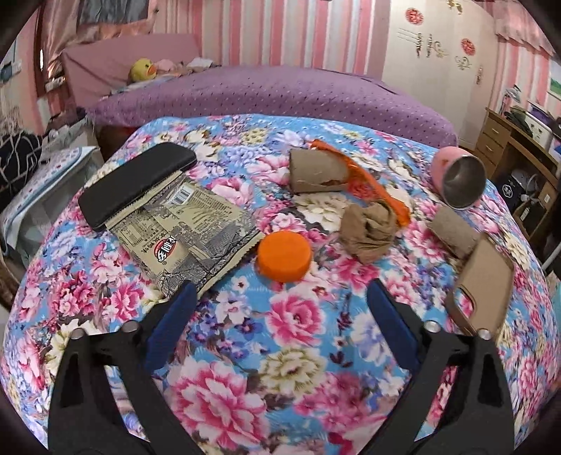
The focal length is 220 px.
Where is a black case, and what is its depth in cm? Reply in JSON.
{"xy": [137, 184], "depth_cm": 19.5}
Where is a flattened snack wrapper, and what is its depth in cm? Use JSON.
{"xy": [182, 231], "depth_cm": 15.7}
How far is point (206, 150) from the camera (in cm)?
26.6
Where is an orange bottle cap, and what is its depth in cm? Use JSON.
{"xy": [285, 256], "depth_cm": 15.2}
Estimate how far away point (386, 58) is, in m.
1.493
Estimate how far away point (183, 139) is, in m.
0.287
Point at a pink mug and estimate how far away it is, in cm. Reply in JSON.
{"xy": [459, 177], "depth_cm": 23.1}
